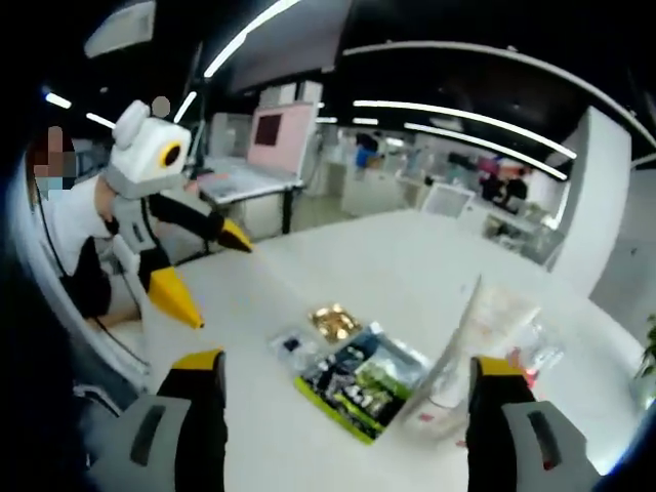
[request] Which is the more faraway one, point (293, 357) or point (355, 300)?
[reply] Point (355, 300) is further away.
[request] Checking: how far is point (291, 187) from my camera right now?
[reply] Roughly 57.2 cm.
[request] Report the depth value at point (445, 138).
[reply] Close to 347.5 cm.
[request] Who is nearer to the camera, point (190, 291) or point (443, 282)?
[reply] Point (190, 291).
